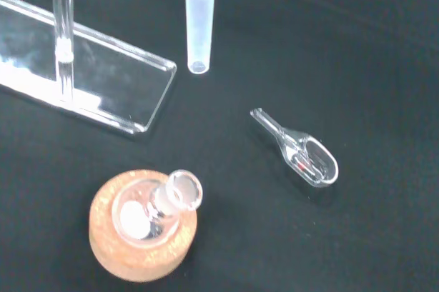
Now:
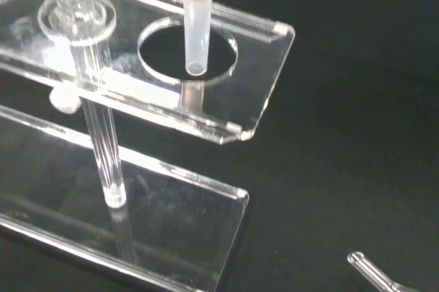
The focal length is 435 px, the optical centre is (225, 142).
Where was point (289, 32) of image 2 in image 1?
out of view
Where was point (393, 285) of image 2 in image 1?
[281, 129]
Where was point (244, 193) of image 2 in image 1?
[173, 64]
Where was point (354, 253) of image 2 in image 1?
[255, 109]
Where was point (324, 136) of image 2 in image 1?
[238, 33]
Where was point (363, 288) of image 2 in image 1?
[260, 133]
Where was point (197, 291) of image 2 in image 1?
[135, 124]
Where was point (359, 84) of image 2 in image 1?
[267, 0]
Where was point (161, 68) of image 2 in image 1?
out of view
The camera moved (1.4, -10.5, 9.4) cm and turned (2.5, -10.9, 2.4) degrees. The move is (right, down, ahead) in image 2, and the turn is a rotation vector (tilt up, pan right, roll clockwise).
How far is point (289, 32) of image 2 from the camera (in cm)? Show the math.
Same point in image 1: out of view, so can't triangulate
Estimated depth ≈ 21.9 cm
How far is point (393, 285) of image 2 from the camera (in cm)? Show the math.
Same point in image 1: (281, 129)
Lens distortion: small
Corrected for the turn = (281, 129) rotated by (-2.5, 10.9, -2.4) degrees = (368, 144)
Disparity in y = 144 − 285 = -141 px
Pixels from centre = 144 − 142 = 2 px
Depth = (focal length × move down − pixels from centre × move ahead) ÷ disparity = (435 × (-10.5) − 2 × 9.4) ÷ (-141) = (-4567.5 − 18.8) ÷ (-141) = -4586.3 ÷ (-141) = 32.5 cm
